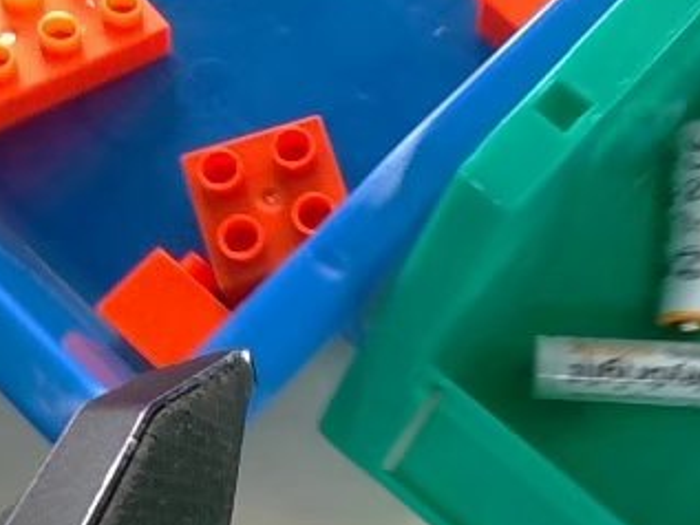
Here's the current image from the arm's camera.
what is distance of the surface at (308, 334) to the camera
0.141 m

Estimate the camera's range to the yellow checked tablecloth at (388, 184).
I don't see any yellow checked tablecloth in this image.

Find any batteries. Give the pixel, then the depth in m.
(650, 369), 0.187 m

